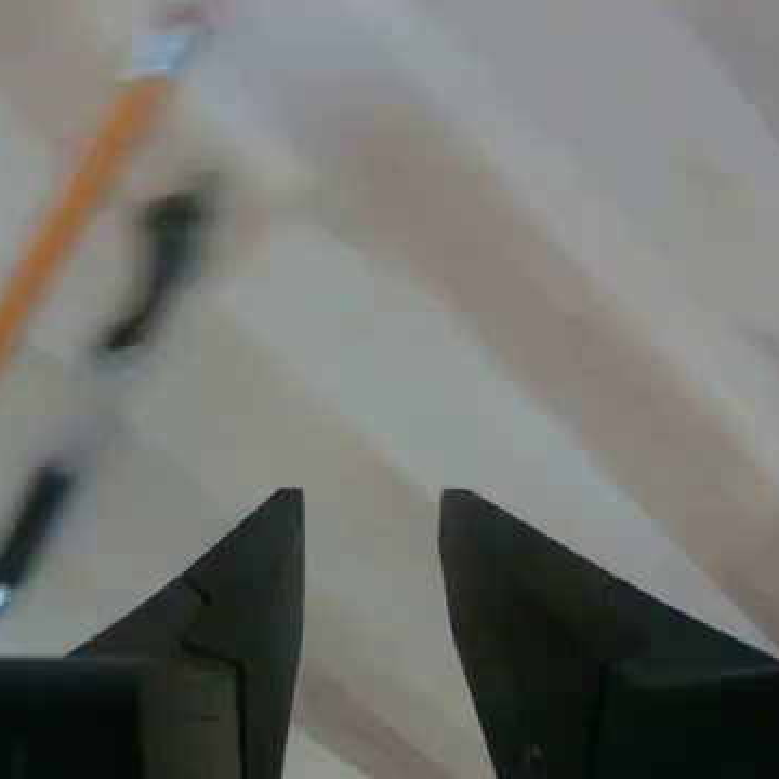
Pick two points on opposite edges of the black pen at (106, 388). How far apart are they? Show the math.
Real size ~ 12.8 cm
Endpoints: (21, 584), (197, 182)
Apparent size = sqrt((197 - 21)**2 + (584 - 182)**2) = 439 px
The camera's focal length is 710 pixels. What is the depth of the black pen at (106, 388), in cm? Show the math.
Depth = focal length * real size / apparent size = 710 * 12.8 / 439 = 20.7 cm
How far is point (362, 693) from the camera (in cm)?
23.3
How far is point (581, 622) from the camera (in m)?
0.07
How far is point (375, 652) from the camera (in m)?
0.23
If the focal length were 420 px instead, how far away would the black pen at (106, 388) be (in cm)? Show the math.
Depth = focal length * real size / apparent size = 420 * 12.8 / 439 = 12.2 cm
